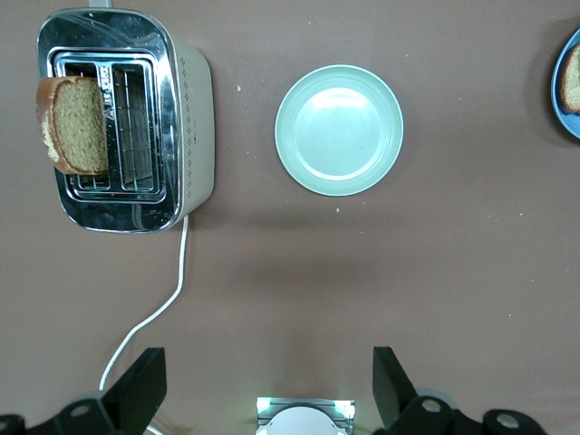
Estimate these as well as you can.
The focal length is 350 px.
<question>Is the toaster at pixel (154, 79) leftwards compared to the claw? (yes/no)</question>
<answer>Yes.</answer>
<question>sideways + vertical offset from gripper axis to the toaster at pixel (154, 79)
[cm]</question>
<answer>14.2 cm to the left; 19.8 cm up.</answer>
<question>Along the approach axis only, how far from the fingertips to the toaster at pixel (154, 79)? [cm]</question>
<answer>Around 23.6 cm.</answer>
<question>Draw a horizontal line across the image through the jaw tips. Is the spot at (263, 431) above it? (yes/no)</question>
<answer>No.</answer>
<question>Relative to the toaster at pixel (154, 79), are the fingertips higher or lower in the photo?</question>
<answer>Lower.</answer>
